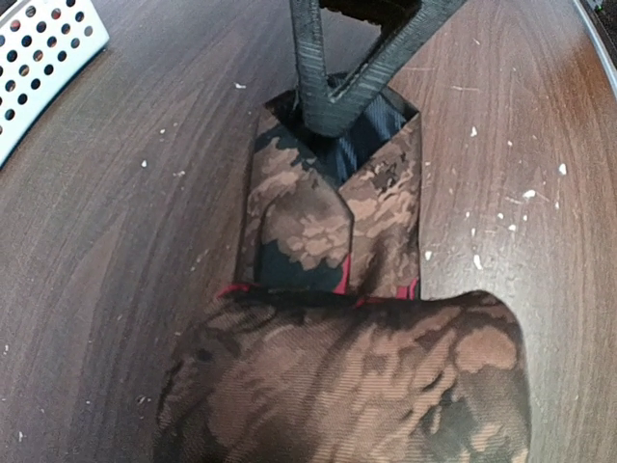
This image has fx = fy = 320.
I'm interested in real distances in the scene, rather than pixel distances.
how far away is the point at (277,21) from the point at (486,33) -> It comes to 0.149 meters.
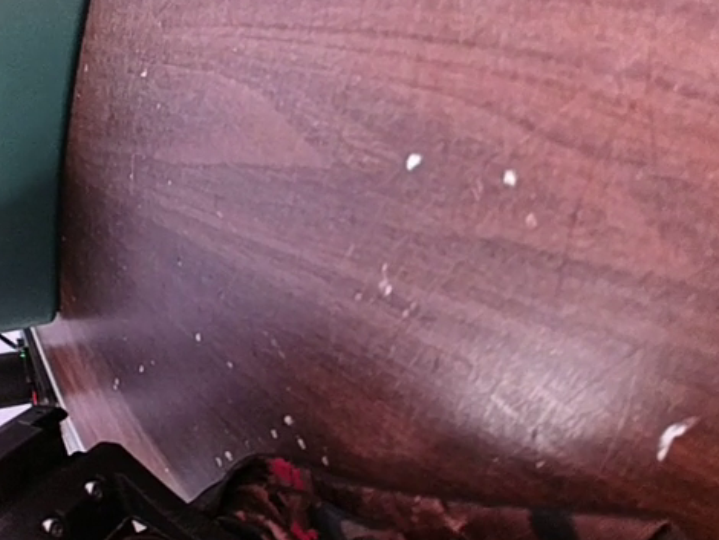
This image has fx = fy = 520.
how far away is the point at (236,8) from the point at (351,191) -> It comes to 0.080 meters.
